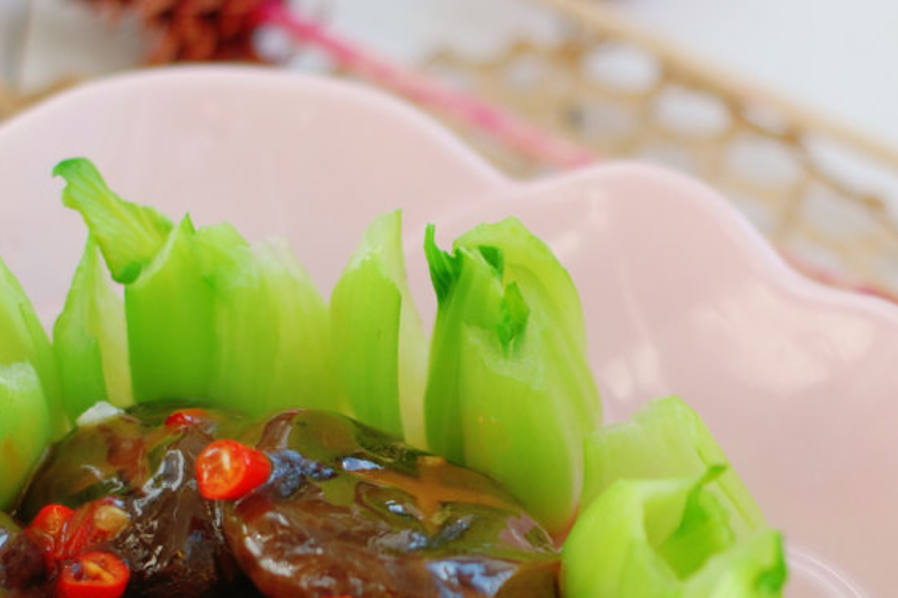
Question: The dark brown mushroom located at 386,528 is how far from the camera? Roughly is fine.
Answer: Maybe 35cm.

